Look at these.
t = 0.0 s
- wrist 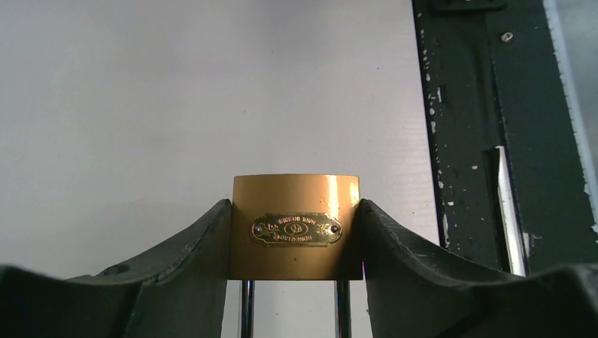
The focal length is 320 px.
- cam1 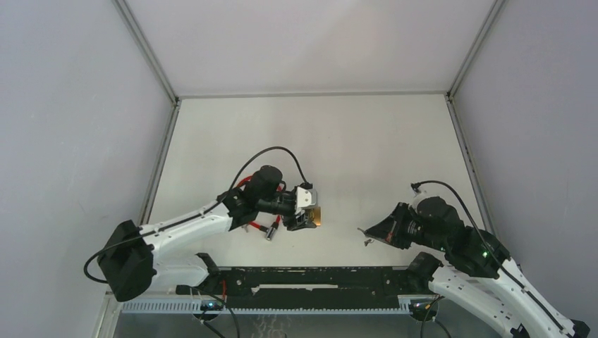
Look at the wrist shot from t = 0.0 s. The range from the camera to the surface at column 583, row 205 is 26.1 cm.
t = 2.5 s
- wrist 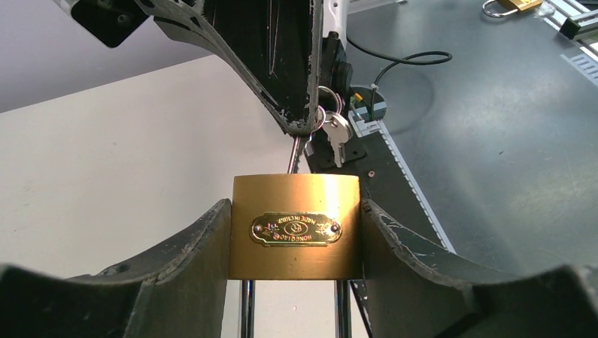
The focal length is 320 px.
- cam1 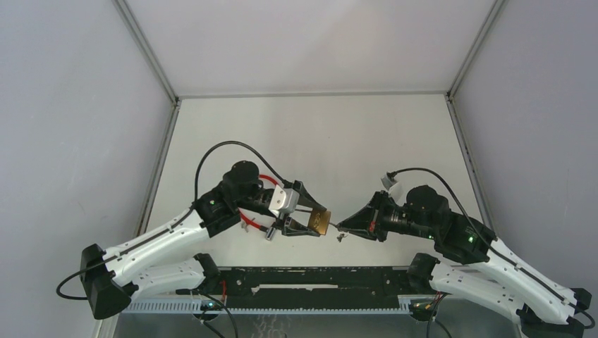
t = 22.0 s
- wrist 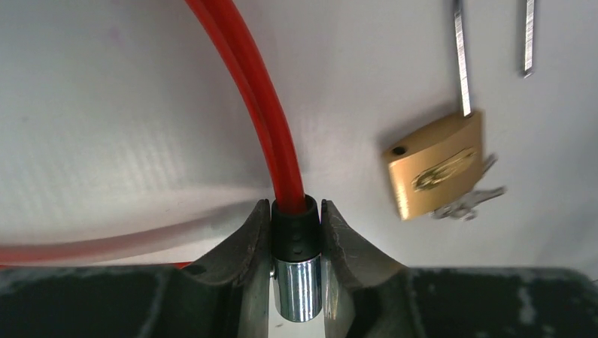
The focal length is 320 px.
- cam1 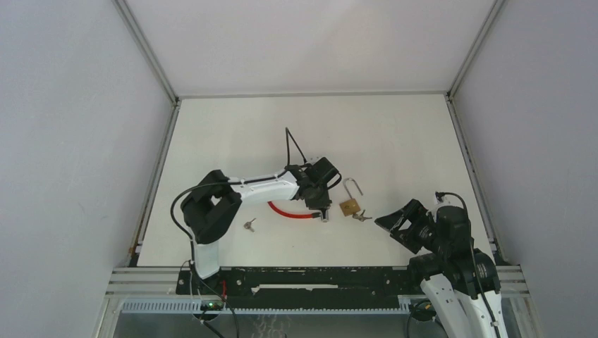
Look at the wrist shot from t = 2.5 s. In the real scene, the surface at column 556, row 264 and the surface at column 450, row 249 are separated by 11.6 cm, point to point.
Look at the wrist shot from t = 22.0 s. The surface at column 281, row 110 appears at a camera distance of 11.8 cm.
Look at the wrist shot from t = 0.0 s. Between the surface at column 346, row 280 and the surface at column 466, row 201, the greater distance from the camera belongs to the surface at column 466, row 201.
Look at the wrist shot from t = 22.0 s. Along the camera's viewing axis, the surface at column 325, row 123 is 15.1 cm out.
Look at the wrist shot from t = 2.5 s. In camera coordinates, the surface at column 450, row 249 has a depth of 39.1 cm.
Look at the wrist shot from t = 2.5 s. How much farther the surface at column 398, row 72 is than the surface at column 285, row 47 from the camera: 40.8 cm.
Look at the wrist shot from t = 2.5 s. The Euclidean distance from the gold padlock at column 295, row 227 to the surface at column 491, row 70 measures 56.3 cm.
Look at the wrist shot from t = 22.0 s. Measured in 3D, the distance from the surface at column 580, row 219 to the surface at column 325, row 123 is 26.3 cm.
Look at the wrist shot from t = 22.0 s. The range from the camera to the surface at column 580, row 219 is 27.0 cm.
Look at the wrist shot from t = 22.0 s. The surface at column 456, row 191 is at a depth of 17.9 cm.
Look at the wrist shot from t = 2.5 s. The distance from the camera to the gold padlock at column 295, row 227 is 13.4 cm.
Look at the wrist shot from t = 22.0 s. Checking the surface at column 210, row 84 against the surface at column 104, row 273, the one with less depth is the surface at column 104, row 273.
